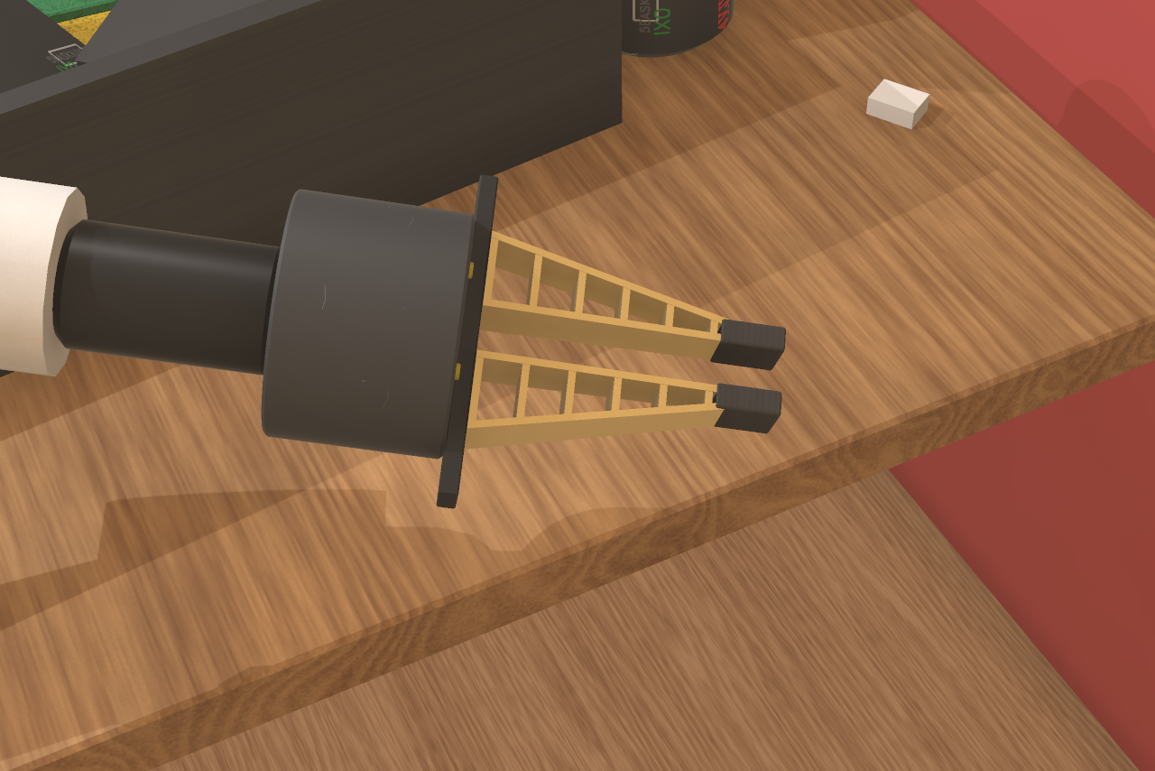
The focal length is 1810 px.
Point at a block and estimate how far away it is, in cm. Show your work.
Location: (898, 104)
Endpoints: (870, 94), (924, 112)
Size in the image = √((924 − 870)² + (112 − 94)²) = 57 px
Real size ≈ 2.6 cm
Distance from the camera = focal length × real size ÷ size in the image = 1810 × 2.6 ÷ 57 = 82.6 cm
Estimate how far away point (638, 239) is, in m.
0.79
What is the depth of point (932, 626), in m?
1.42
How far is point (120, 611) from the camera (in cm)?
65.2
